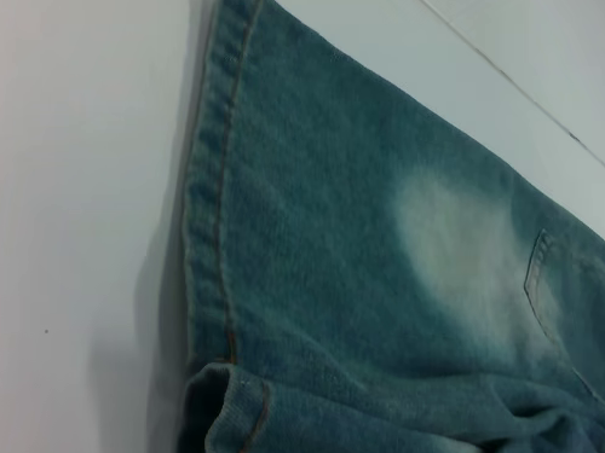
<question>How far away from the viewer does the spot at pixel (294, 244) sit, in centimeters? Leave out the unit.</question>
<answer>28.7</answer>
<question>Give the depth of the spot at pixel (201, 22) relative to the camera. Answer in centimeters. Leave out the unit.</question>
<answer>30.2</answer>
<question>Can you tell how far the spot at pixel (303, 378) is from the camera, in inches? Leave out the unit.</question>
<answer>9.5</answer>
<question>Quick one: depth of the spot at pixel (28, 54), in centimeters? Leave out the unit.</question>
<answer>23.2</answer>
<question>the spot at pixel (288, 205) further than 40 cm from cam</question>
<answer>no</answer>
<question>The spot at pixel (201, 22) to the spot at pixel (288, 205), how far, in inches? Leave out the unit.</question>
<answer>3.3</answer>
